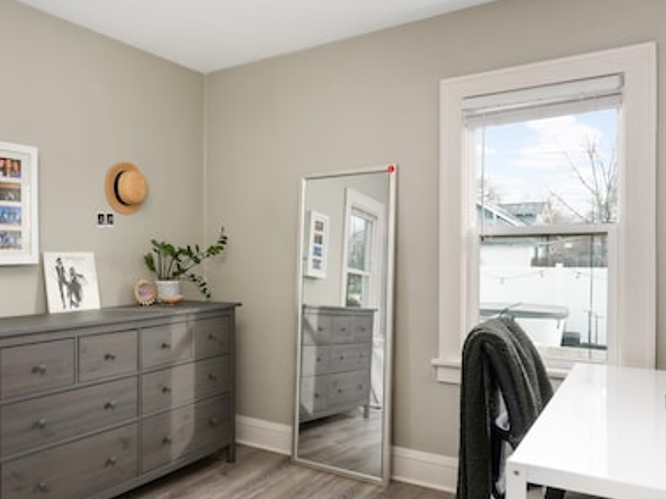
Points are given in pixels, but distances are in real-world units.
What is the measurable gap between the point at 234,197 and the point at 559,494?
9.03ft

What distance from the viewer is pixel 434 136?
3.31 m

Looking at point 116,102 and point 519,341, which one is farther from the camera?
point 116,102

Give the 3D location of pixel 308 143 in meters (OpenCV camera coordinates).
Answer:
(-0.16, -0.66, 3.70)

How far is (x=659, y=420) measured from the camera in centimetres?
184

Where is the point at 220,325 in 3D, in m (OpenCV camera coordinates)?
(-0.67, 0.45, 3.46)

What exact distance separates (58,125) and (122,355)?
1284mm

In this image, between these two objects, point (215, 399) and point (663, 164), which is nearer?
point (663, 164)

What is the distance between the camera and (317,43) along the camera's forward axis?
3.61 meters

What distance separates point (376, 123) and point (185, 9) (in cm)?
123

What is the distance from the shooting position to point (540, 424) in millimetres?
1747

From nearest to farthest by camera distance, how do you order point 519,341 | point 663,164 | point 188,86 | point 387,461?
point 519,341 → point 663,164 → point 387,461 → point 188,86

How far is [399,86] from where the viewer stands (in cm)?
341

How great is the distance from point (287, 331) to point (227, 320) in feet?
1.43

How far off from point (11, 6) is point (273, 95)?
5.24 feet

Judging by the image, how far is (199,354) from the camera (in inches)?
130

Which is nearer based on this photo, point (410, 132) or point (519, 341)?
point (519, 341)

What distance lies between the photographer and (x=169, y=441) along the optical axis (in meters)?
3.06

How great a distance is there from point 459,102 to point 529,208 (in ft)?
2.18

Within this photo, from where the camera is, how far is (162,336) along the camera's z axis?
302 cm

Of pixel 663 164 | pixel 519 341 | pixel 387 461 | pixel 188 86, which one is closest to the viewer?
pixel 519 341

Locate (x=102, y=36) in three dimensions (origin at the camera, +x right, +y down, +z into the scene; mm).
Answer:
(-1328, -1231, 3296)

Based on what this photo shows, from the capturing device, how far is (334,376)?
3567 millimetres
